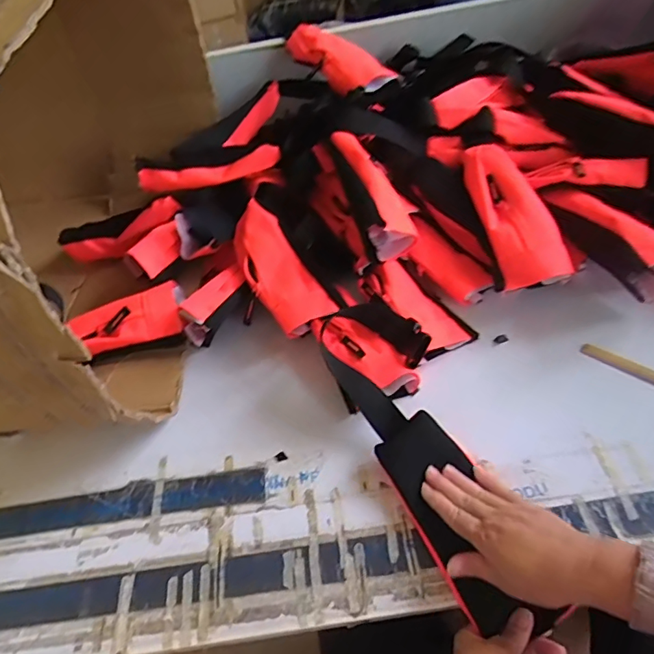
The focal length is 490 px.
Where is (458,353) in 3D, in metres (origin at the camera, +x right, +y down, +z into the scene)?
(0.169, 0.035, 0.634)

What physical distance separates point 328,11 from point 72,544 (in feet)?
7.72

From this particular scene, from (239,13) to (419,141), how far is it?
1.86 m

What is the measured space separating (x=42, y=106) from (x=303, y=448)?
83.8 centimetres

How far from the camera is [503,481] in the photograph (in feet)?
1.74

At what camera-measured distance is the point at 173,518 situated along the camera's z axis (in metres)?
0.55

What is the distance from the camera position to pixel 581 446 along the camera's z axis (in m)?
0.54

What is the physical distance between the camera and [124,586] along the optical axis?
51.1 centimetres

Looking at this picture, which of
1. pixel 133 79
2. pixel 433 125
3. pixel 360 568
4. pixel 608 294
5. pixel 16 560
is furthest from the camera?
pixel 133 79

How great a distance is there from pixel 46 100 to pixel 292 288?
678mm

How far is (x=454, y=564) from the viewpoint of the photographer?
0.46 metres

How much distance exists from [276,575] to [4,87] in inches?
38.41

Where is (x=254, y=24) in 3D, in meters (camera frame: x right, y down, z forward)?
(-0.360, -1.494, 2.428)

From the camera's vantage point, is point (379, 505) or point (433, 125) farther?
point (433, 125)

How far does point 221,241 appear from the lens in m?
0.71

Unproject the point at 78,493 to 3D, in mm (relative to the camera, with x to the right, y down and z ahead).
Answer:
(-295, 198, 585)

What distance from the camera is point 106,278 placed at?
79.1 cm

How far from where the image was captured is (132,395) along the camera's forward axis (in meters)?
0.63

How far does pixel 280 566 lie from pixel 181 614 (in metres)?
0.10

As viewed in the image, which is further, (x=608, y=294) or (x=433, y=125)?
(x=433, y=125)

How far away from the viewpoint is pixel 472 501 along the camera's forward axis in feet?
1.59

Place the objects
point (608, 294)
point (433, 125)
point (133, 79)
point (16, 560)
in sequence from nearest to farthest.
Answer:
point (16, 560), point (608, 294), point (433, 125), point (133, 79)
